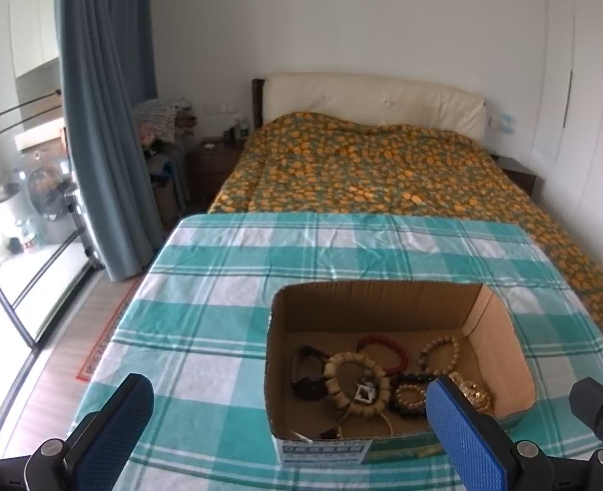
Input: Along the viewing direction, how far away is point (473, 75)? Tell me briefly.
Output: Measured from the camera, point (473, 75) is 2.06 m away.
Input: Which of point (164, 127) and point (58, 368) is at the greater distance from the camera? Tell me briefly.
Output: Checking point (164, 127) against point (58, 368), the farther from the camera turns out to be point (164, 127).
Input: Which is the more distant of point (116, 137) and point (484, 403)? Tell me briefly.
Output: From the camera's viewpoint, the farther of point (116, 137) and point (484, 403) is point (116, 137).
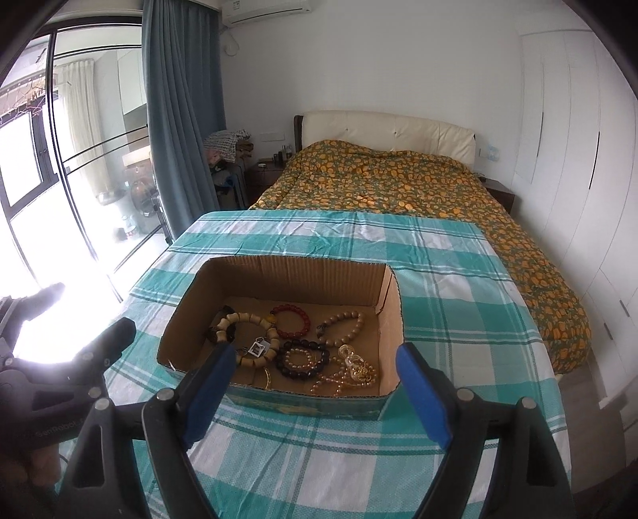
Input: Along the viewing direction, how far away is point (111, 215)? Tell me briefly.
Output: Measured from the camera, point (111, 215) is 2.07 m away.
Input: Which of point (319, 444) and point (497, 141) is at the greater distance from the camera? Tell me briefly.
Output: Checking point (319, 444) against point (497, 141), the farther from the camera turns out to be point (497, 141).
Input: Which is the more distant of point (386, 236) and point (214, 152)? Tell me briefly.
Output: From the camera's viewpoint, the farther of point (386, 236) and point (214, 152) is point (214, 152).
